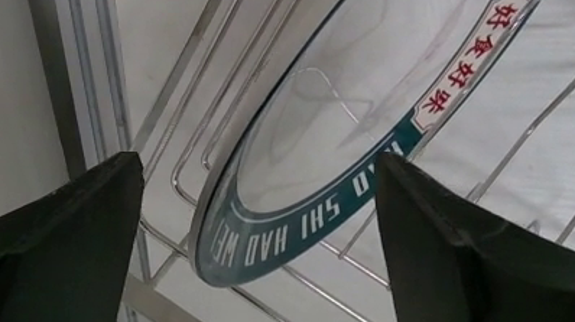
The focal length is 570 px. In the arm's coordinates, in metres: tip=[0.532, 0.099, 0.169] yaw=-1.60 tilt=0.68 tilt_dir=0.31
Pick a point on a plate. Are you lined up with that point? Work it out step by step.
Plate: at (385, 57)
Going straight down, the gripper lands at: (253, 163)
Offset right in the picture ~ 0.023 m
Offset up in the picture ~ 0.007 m
Picture right, in the arm's axes = (cos(yaw), sin(yaw)) = (cos(-1.60), sin(-1.60)) = (-0.029, -1.000)
Picture up, in the arm's axes = (-sin(yaw), cos(yaw)) = (1.000, -0.029)
Move = offset right * picture right + offset up * picture up = 0.023 * (-0.029, -1.000) + 0.007 * (1.000, -0.029) = (0.006, -0.023) m
New position = tip + move = (0.532, 0.099) + (0.006, -0.023) = (0.538, 0.076) m
Distance to move = sqrt(0.006**2 + (-0.023)**2) = 0.024 m
Lined up (within 0.02 m)? 0.024 >= 0.02, so no
